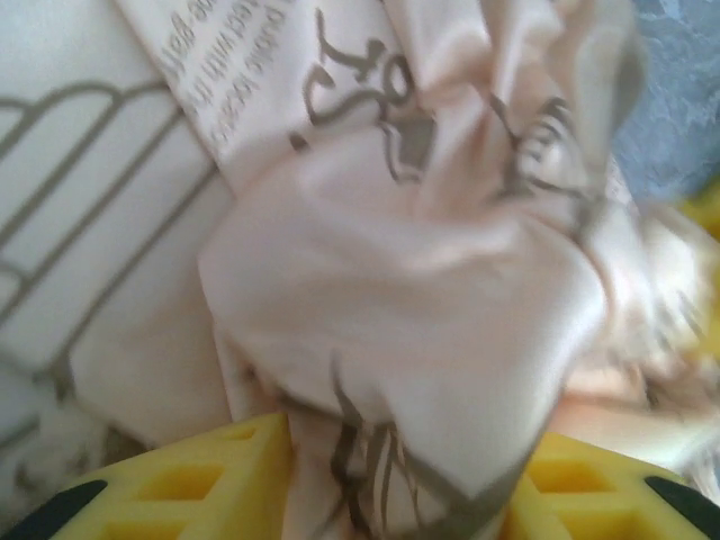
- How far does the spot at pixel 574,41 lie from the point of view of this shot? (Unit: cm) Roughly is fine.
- roughly 11 cm
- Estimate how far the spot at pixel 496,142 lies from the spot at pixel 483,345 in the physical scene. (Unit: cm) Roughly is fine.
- roughly 5 cm
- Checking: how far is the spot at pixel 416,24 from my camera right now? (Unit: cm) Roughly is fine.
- roughly 10 cm
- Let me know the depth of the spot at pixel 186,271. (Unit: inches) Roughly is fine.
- roughly 4 in
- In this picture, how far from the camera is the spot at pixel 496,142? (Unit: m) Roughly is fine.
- roughly 0.10 m
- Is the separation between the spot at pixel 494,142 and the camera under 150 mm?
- yes
